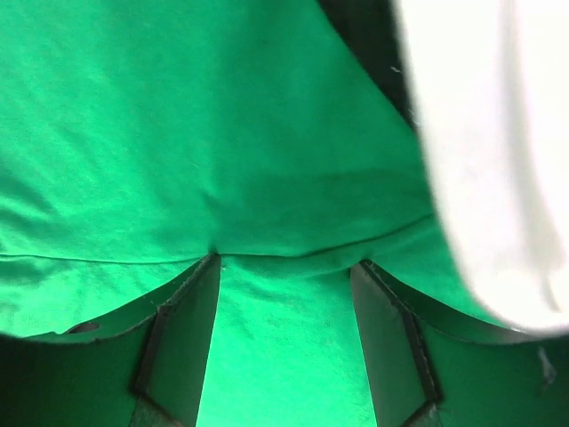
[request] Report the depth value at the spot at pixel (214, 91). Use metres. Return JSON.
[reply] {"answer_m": 0.121}
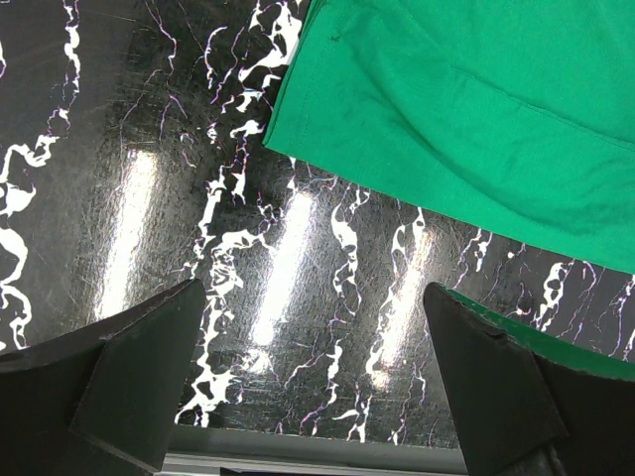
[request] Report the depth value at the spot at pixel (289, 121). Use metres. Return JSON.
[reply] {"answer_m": 0.262}
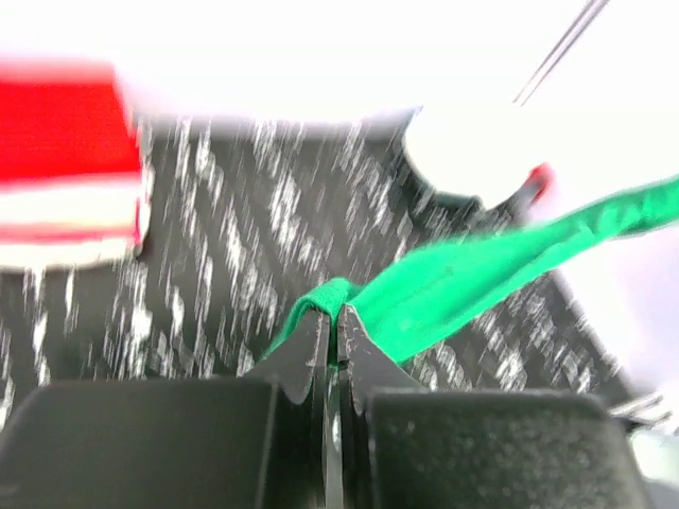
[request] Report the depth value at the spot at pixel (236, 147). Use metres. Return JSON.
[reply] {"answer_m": 0.830}
